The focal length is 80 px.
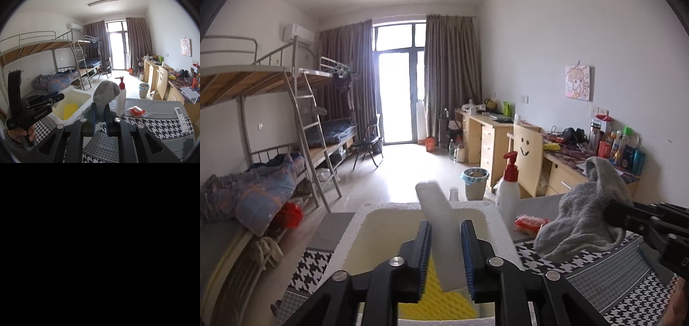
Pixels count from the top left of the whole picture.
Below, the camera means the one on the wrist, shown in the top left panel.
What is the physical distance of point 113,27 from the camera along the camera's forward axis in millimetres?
3025

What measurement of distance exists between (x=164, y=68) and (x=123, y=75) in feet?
6.680

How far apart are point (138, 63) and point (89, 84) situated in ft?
6.937

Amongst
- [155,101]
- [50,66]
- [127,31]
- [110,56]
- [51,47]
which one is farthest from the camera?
[110,56]

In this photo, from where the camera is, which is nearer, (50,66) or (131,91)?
(131,91)

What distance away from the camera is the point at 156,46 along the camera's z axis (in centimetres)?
208.9

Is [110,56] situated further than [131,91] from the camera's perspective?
Yes

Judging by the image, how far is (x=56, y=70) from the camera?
95.89 inches

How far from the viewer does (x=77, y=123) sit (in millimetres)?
71

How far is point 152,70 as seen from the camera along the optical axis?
1.387m

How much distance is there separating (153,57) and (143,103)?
104.45 inches

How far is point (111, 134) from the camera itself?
6.6 centimetres

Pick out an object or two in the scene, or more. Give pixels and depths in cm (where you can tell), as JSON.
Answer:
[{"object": "white remote", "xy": [181, 119]}, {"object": "houndstooth table cloth", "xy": [156, 125], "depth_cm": 25.2}, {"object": "box", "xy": [86, 106]}, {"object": "grey sock", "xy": [105, 95], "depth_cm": 11.0}, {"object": "red packet", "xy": [137, 110], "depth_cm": 34.6}]

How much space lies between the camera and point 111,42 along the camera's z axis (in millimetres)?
3430

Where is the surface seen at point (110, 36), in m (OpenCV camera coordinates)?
(0.531, -2.486, 3.303)

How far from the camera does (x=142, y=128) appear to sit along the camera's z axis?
61 mm

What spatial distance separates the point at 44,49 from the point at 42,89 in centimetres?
123.7

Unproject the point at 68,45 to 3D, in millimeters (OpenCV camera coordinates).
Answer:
(-1134, -1429, 2329)
